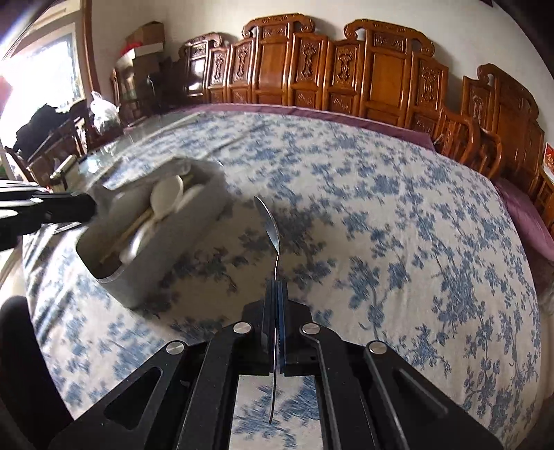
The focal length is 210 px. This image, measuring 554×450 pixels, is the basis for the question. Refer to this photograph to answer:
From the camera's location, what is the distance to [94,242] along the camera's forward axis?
205mm

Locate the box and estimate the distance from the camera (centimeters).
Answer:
(144, 265), 17.6 centimeters

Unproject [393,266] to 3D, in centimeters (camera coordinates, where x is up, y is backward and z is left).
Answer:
(-3.6, -20.9, -13.1)

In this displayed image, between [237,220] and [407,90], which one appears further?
[407,90]

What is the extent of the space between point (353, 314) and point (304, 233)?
0.359 ft

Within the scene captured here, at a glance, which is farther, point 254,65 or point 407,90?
point 254,65

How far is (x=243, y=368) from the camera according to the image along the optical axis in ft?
0.216

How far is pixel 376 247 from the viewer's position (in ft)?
0.751

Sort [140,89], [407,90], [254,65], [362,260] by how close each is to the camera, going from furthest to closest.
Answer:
[140,89] → [254,65] → [407,90] → [362,260]

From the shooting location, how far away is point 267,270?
214mm

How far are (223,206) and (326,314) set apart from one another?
7.40 inches

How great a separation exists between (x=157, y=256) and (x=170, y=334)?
78 millimetres

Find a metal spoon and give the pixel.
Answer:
(269, 221)

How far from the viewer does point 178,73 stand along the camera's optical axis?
1.359 m

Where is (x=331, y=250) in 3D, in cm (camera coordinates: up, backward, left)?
(-1.9, -22.9, -6.1)

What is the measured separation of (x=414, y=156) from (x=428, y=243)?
29.9 cm

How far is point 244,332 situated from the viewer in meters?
0.076

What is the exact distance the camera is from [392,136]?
2.590 ft

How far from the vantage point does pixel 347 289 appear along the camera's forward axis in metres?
0.195
